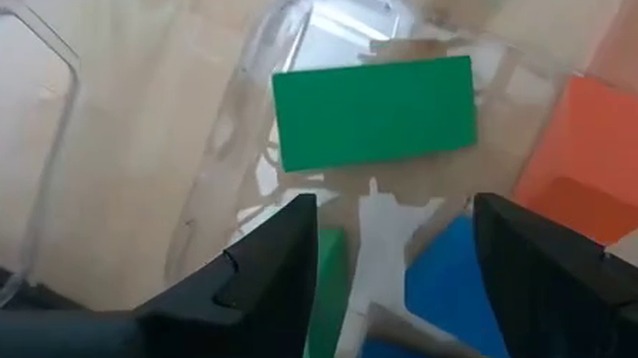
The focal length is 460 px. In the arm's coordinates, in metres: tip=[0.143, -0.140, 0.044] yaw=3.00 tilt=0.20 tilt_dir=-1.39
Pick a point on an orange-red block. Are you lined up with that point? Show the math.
Orange-red block: at (590, 159)
Spot straight below the gripper: (386, 162)
Error right in the picture ≈ 0.058 m
Error up in the picture ≈ 0.008 m
Picture right, in the arm's axes = (cos(yaw), sin(yaw)) = (cos(3.00), sin(3.00)) = (-0.990, 0.141)
Picture up, in the arm's axes = (-sin(yaw), cos(yaw)) = (-0.141, -0.990)
Move = error right × picture right + error up × picture up = 0.058 × (-0.990, 0.141) + 0.008 × (-0.141, -0.990) = (-0.059, 0.000) m
Target = tip + move = (0.143, -0.140) + (-0.059, 0.000) = (0.084, -0.140) m
Length of the move = √((-0.059)² + 0.000²) = 0.059 m
Lined up (within 0.02 m)? 0.059 ≥ 0.02, so no
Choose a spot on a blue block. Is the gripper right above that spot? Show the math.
Blue block: at (460, 290)
Spot straight below the gripper: (386, 162)
Error right in the picture ≈ 0.026 m
Error up in the picture ≈ -0.042 m
Picture right, in the arm's axes = (cos(yaw), sin(yaw)) = (cos(3.00), sin(3.00)) = (-0.990, 0.141)
Picture up, in the arm's axes = (-sin(yaw), cos(yaw)) = (-0.141, -0.990)
Move = error right × picture right + error up × picture up = 0.026 × (-0.990, 0.141) + (-0.042) × (-0.141, -0.990) = (-0.020, 0.045) m
Target = tip + move = (0.143, -0.140) + (-0.020, 0.045) = (0.123, -0.095) m
Length of the move = √((-0.020)² + 0.045²) = 0.049 m
Lined up (within 0.02 m)? 0.049 ≥ 0.02, so no
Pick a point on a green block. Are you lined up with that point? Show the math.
Green block: at (374, 110)
Spot straight below the gripper: (386, 162)
Error right in the picture ≈ -0.004 m
Error up in the picture ≈ 0.021 m
Picture right, in the arm's axes = (cos(yaw), sin(yaw)) = (cos(3.00), sin(3.00)) = (-0.990, 0.141)
Picture up, in the arm's axes = (-sin(yaw), cos(yaw)) = (-0.141, -0.990)
Move = error right × picture right + error up × picture up = -0.004 × (-0.990, 0.141) + 0.021 × (-0.141, -0.990) = (0.001, -0.021) m
Target = tip + move = (0.143, -0.140) + (0.001, -0.021) = (0.144, -0.161) m
Length of the move = √(0.001² + (-0.021)²) = 0.021 m
Lined up (within 0.02 m)? 0.021 ≥ 0.02, so no
